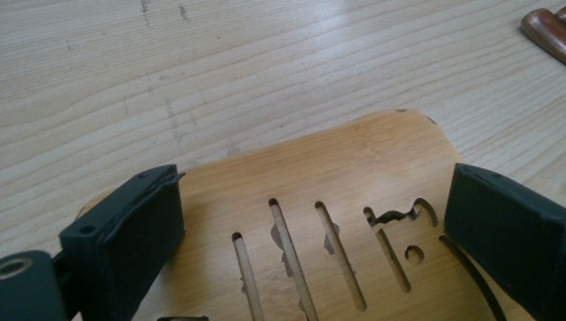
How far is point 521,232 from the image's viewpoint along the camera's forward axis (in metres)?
0.06

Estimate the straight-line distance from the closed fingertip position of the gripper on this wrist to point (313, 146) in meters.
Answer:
0.01

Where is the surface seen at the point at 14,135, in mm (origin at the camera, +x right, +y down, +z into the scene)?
(-119, -11, 127)

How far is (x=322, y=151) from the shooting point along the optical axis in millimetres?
113

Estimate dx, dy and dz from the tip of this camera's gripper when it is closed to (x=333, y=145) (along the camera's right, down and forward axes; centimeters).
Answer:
(1.0, -1.4, 0.1)

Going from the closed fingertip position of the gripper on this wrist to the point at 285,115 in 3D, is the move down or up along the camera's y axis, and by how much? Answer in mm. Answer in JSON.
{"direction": "up", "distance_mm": 28}

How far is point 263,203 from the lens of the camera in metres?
0.10

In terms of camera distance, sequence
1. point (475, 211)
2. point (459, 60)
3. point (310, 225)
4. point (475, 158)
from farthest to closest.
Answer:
point (459, 60), point (475, 158), point (310, 225), point (475, 211)

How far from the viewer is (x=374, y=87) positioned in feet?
0.46

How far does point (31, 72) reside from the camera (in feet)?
0.48

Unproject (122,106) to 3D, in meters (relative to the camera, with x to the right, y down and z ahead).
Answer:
(-0.075, -0.025, 0.135)

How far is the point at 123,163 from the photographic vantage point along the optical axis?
0.394ft

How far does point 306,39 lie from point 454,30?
83 millimetres

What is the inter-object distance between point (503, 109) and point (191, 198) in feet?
0.47

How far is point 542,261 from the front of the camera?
60 mm

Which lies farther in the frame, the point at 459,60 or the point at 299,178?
the point at 459,60

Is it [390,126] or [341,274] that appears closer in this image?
[341,274]

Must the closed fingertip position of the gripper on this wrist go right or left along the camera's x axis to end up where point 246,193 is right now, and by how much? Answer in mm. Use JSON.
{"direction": "left", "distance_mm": 23}

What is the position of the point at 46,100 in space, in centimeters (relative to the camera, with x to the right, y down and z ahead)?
(-11.3, -2.8, 13.7)

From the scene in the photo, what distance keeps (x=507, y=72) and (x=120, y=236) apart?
17.9 centimetres

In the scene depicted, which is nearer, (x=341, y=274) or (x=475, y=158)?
(x=341, y=274)

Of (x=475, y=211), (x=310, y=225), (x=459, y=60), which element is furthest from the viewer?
(x=459, y=60)

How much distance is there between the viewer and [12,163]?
0.12m

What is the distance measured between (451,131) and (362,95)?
0.04 meters

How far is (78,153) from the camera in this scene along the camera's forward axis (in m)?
0.12

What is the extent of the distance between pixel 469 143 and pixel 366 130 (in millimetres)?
47

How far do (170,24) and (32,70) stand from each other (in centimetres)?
7.2
